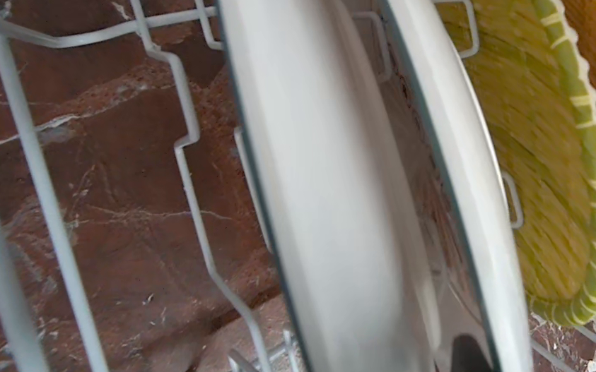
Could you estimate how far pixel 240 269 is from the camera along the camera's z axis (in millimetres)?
256

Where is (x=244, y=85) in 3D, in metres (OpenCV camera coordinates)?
(-0.007, -0.014, 0.072)

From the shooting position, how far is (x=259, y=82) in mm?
72

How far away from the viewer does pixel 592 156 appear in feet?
0.409

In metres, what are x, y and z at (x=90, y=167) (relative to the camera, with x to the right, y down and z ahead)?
(-0.085, -0.010, 0.228)

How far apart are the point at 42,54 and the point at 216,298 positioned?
0.126 metres

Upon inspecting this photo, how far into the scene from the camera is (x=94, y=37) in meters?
0.220

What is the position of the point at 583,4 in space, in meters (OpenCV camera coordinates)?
(0.089, -0.052, 0.129)

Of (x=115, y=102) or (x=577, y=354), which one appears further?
(x=577, y=354)

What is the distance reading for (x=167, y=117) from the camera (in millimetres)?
237

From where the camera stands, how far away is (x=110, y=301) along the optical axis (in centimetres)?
23.7

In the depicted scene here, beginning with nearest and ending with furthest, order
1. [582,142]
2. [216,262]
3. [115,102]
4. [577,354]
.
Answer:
1. [582,142]
2. [115,102]
3. [216,262]
4. [577,354]

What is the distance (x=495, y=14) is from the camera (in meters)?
0.164

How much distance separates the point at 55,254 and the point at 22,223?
0.017 meters

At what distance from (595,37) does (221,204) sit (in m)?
0.182

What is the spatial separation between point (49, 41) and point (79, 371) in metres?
0.127

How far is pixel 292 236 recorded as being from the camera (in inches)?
2.79

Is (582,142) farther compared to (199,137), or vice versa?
(199,137)

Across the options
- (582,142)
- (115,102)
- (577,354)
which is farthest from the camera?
(577,354)

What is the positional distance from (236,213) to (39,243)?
78mm

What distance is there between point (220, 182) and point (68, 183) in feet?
0.200

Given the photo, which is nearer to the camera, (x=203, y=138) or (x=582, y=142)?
(x=582, y=142)

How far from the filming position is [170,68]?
9.27 inches
